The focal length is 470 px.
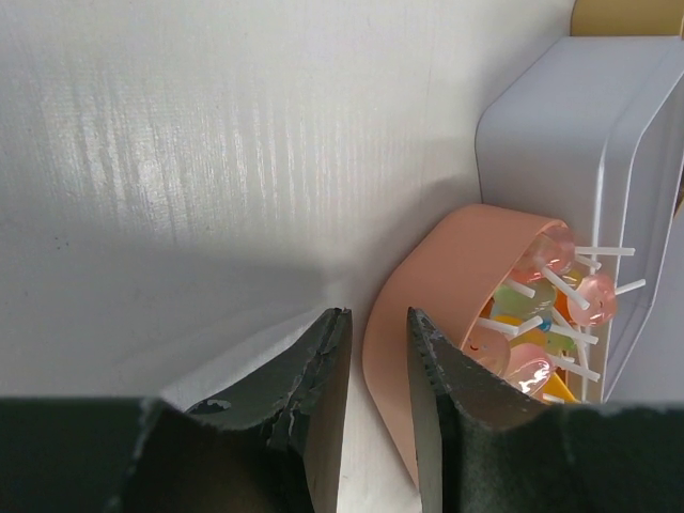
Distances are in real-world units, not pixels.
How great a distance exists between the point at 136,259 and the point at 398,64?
10.1cm

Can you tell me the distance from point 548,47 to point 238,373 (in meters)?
0.210

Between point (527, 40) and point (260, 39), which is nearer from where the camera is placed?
point (260, 39)

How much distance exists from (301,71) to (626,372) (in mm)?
776

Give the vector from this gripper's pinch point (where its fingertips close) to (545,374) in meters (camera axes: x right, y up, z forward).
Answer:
(0.059, -0.021, 0.005)

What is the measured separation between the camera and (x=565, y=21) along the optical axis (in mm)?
230

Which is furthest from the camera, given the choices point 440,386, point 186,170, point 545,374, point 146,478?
point 545,374

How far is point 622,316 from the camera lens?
305 mm

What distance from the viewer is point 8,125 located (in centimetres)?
8.7

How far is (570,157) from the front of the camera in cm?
17.1

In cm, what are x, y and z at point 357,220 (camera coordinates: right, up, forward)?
(0.6, 1.2, 16.0)

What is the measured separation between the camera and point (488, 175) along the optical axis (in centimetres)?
20.3

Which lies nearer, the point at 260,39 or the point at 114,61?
the point at 114,61

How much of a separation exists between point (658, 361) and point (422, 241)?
669mm

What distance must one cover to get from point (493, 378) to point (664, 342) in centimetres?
72.9

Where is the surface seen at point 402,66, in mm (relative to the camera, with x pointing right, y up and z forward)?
(20, 63, 154)

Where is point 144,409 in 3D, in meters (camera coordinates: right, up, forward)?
(-0.014, -0.011, 0.034)

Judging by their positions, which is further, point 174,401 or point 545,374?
point 545,374

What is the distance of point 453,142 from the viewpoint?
18.8 cm

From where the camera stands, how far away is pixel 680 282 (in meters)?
0.608

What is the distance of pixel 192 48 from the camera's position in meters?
0.105

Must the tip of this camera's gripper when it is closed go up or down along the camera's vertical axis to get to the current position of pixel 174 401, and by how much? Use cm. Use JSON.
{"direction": "down", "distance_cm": 1.9}

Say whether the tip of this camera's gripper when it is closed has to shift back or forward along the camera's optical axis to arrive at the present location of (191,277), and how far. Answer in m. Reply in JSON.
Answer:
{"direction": "back", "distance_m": 0.027}

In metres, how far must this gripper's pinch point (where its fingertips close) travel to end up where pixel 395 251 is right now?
0.040

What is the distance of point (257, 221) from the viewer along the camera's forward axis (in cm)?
13.1

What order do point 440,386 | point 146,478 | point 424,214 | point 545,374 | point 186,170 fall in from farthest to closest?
point 424,214 → point 545,374 → point 186,170 → point 440,386 → point 146,478
